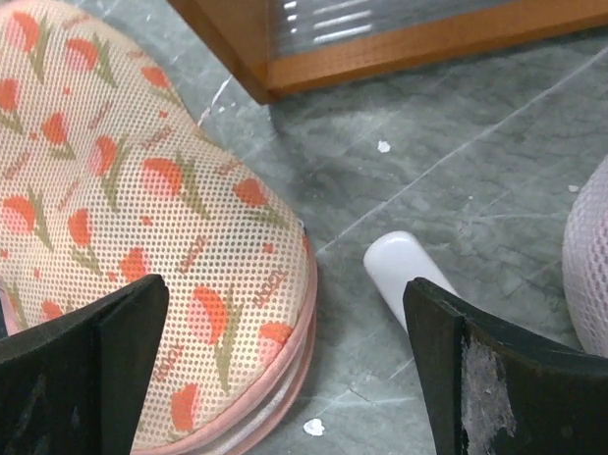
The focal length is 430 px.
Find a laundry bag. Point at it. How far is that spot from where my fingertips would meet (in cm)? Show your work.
Where the fingertips would meet: pixel (284, 287), depth ≈ 14.9 cm
Laundry bag: pixel (103, 195), depth ≈ 24.2 cm
Forward = object depth - fingertip depth = 24.2 - 14.9 = 9.3 cm
Right of the fingertips ≈ -10.7 cm
Down from the fingertips ≈ -4.0 cm
Total distance = √(forward² + right² + down²) = √(9.3² + (-10.7)² + (-4.0)²) = 14.7 cm
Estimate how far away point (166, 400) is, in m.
0.208
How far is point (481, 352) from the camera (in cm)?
8.5
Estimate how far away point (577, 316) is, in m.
0.176
